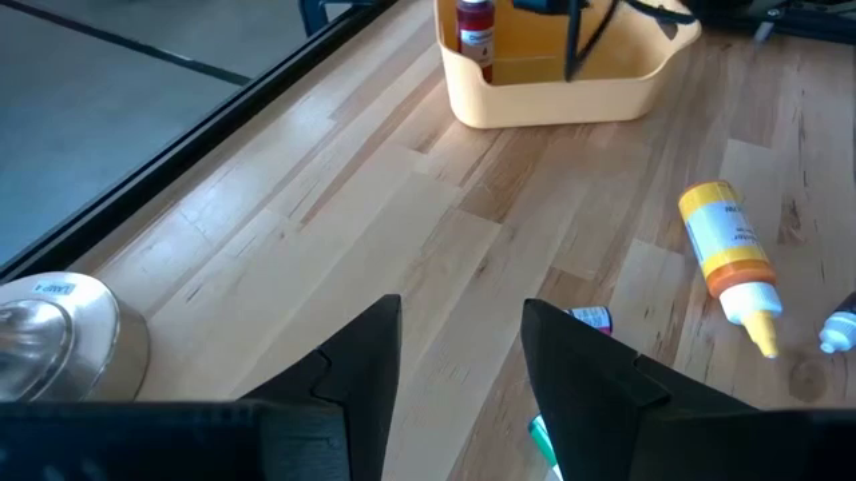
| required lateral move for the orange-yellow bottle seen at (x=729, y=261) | right |
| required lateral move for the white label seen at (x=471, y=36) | right |
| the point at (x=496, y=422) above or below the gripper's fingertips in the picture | below |
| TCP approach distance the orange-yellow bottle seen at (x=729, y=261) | 14cm |
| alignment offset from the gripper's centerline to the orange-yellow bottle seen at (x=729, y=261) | right: 17cm, down: 4cm |
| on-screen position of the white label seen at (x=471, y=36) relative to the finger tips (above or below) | above |
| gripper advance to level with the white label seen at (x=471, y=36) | 33cm |
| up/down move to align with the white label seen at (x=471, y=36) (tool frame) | up: 10cm |
